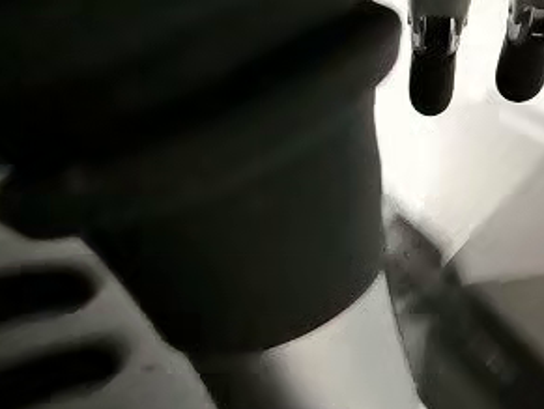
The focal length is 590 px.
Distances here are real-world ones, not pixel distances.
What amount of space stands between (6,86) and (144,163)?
20 millimetres

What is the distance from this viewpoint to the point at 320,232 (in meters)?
0.107

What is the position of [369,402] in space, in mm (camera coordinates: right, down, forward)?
(22, 45, 130)

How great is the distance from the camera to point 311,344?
0.390 feet

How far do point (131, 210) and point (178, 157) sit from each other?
0.012 m

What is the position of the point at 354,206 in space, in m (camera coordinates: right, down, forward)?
(0.015, 0.000, 0.108)

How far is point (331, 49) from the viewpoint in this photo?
0.299 feet

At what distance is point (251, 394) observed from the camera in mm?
126

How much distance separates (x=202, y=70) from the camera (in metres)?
0.089

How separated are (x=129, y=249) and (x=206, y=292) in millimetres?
16

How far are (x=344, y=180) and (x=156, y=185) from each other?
0.032 metres

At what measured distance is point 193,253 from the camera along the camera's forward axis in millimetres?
104

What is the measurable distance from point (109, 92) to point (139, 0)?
14 mm

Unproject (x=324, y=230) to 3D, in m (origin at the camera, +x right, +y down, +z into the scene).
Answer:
(0.010, 0.005, 0.107)

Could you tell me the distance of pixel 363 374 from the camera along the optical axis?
4.97 inches

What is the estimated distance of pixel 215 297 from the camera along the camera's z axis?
0.112m

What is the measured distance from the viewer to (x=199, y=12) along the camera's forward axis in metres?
0.083

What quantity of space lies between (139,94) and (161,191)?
0.014m
